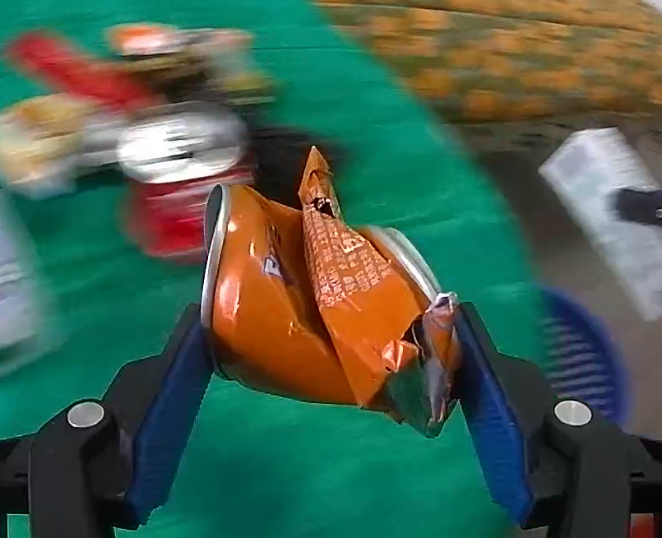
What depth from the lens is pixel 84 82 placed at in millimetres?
294

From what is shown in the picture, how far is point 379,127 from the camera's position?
0.39m

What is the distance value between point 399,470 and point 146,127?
0.714 feet

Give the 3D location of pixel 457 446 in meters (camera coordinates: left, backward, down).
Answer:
(-0.061, -0.232, 0.088)

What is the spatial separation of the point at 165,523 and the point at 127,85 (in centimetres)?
27.1

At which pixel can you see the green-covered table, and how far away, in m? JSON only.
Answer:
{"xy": [250, 509], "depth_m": 0.194}

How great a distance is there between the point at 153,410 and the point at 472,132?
3.004ft

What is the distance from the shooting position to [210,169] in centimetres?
25.4

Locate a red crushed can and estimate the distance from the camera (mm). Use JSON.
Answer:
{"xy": [176, 172], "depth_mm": 248}

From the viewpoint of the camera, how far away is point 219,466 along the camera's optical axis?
204 mm

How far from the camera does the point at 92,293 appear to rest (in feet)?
0.80

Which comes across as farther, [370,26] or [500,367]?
[370,26]

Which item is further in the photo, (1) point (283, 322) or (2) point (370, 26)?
(2) point (370, 26)

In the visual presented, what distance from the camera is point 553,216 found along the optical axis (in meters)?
1.15

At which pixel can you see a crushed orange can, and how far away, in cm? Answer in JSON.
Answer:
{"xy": [308, 303], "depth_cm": 11.2}

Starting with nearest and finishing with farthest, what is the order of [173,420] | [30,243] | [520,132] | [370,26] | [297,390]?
[173,420]
[297,390]
[30,243]
[370,26]
[520,132]

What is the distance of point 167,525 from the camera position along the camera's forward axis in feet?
0.60

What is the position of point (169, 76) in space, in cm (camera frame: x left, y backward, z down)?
(11.7, -33.1, -13.5)

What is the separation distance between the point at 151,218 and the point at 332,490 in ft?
0.55

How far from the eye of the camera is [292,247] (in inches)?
4.71
